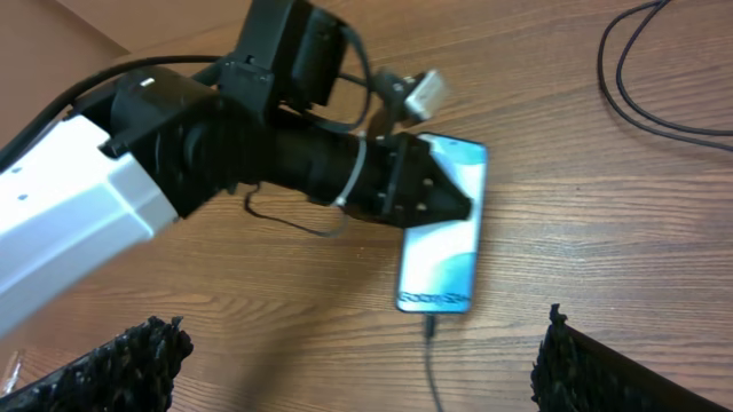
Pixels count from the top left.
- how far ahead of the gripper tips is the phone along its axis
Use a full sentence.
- The remaining forward travel before the fingers are even with the phone is 214 mm.
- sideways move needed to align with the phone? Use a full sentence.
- With respect to the gripper tips, the lateral displacement of the phone is 66 mm to the right.
